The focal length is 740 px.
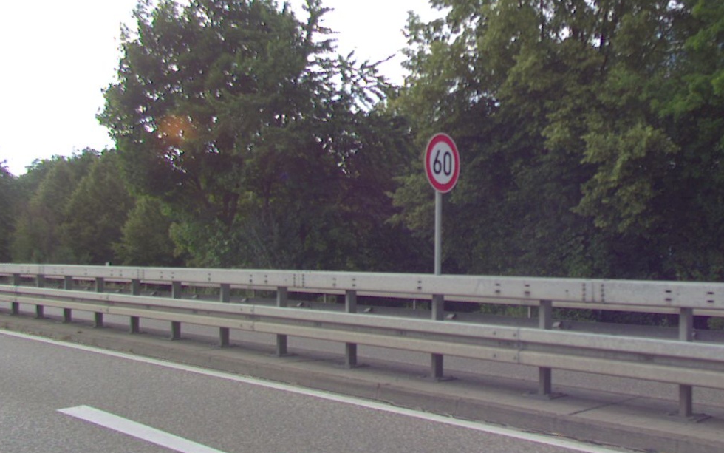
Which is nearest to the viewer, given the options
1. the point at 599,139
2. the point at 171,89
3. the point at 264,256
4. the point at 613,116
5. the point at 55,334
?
the point at 55,334

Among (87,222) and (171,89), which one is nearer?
(171,89)

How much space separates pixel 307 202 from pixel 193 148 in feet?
15.7

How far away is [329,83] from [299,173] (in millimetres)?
3483

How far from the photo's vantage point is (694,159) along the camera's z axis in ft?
54.2

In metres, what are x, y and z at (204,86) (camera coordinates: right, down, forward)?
(-6.21, -5.46, 30.50)

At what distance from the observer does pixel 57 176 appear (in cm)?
7604

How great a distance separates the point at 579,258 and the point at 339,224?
1024cm

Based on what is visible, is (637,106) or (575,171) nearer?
(637,106)

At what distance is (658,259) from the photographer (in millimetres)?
18786

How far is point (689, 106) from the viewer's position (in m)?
15.7

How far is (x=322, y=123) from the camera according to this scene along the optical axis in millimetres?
29035

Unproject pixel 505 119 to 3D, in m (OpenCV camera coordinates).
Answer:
(3.94, -2.86, 19.88)

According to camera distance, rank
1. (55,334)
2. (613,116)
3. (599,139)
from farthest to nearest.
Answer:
1. (613,116)
2. (599,139)
3. (55,334)

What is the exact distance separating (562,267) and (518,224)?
6.88ft

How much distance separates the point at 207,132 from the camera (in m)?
28.1

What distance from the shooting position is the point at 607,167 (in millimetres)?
17219

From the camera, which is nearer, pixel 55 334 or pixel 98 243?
pixel 55 334

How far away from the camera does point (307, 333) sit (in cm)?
833

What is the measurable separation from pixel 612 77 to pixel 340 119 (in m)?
13.8

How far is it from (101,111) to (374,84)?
38.4 ft

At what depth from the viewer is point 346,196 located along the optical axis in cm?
2988

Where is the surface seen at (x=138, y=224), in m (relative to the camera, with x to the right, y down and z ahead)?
(-17.29, -0.19, 60.21)
